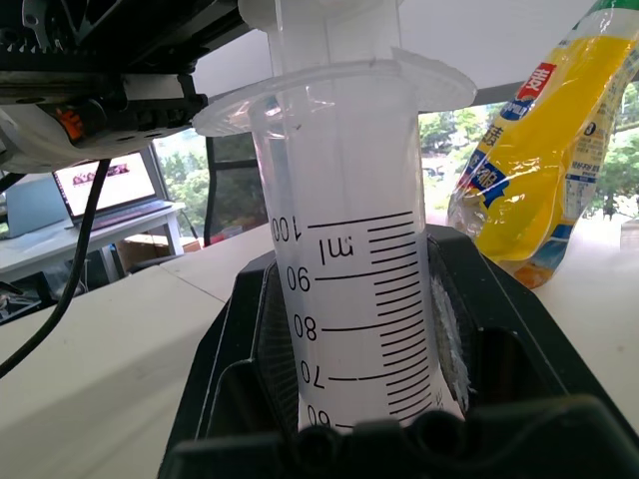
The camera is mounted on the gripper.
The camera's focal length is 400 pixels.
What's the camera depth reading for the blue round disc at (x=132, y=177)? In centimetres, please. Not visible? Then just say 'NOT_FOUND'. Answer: NOT_FOUND
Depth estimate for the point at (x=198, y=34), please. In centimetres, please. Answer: The point at (x=198, y=34) appears at a camera distance of 11.0 cm.
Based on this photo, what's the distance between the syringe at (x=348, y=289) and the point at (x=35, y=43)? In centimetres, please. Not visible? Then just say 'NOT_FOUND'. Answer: Measured point to point, the syringe at (x=348, y=289) and the point at (x=35, y=43) are 11.1 cm apart.
